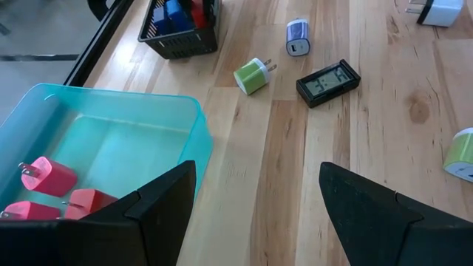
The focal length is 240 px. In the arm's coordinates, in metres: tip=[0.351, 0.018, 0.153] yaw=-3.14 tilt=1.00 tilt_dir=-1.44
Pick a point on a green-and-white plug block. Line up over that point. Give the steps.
Green-and-white plug block: pixel (252, 75)
Spot straight below the gripper: (280, 244)
Gap right in the picture ~ -0.012 m
Gap up in the picture ~ 0.177 m
Picture right, in the arm's axes = (cos(yaw), sin(yaw)) = (cos(-3.14), sin(-3.14)) = (-1.000, -0.002)
Picture up, in the arm's axes = (-sin(yaw), cos(yaw)) = (0.002, -1.000)
Move = gap right * picture right + gap up * picture up = -0.012 * (-1.000, -0.002) + 0.177 * (0.002, -1.000) = (0.012, -0.177) m
New position = tip + move = (0.351, 0.018) + (0.012, -0.177) = (0.363, -0.159) m
Distance to move = sqrt(0.012**2 + (-0.177)**2) = 0.177 m
Lined up to begin with (within 0.02 m)? 0.177 >= 0.02, so no
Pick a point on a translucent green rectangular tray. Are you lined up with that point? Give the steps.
Translucent green rectangular tray: pixel (185, 117)
Spot straight below the gripper: (280, 244)
Gap right in the picture ~ -0.094 m
Gap up in the picture ~ 0.132 m
Picture right, in the arm's axes = (cos(yaw), sin(yaw)) = (cos(-3.14), sin(-3.14)) = (-1.000, -0.002)
Picture up, in the arm's axes = (-sin(yaw), cos(yaw)) = (0.002, -1.000)
Move = gap right * picture right + gap up * picture up = -0.094 * (-1.000, -0.002) + 0.132 * (0.002, -1.000) = (0.094, -0.132) m
New position = tip + move = (0.351, 0.018) + (0.094, -0.132) = (0.445, -0.114) m
Distance to move = sqrt(0.094**2 + (-0.132)**2) = 0.162 m
Lined up (within 0.02 m)? 0.162 >= 0.02, so no
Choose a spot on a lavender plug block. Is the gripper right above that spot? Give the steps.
Lavender plug block: pixel (297, 37)
Spot straight below the gripper: (280, 244)
Gap right in the picture ~ 0.048 m
Gap up in the picture ~ 0.223 m
Picture right, in the arm's axes = (cos(yaw), sin(yaw)) = (cos(-3.14), sin(-3.14)) = (-1.000, -0.002)
Picture up, in the arm's axes = (-sin(yaw), cos(yaw)) = (0.002, -1.000)
Move = gap right * picture right + gap up * picture up = 0.048 * (-1.000, -0.002) + 0.223 * (0.002, -1.000) = (-0.048, -0.223) m
New position = tip + move = (0.351, 0.018) + (-0.048, -0.223) = (0.303, -0.205) m
Distance to move = sqrt((-0.048)**2 + (-0.223)**2) = 0.228 m
Lined up (within 0.02 m)? 0.228 >= 0.02, so no
